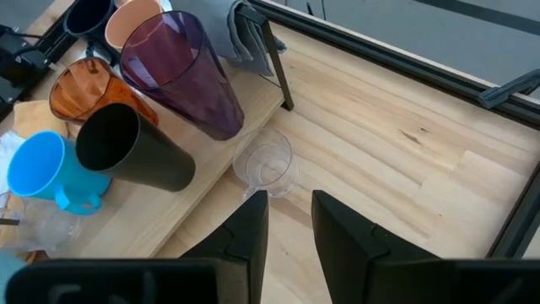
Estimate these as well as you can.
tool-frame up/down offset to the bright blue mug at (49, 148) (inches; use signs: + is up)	-2.6
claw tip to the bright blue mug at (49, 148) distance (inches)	15.8
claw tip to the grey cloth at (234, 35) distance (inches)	9.7
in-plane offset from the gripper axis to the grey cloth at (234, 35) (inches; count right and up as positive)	[-1.9, 2.9]
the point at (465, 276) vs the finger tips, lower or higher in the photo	lower
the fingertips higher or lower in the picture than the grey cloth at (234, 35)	lower
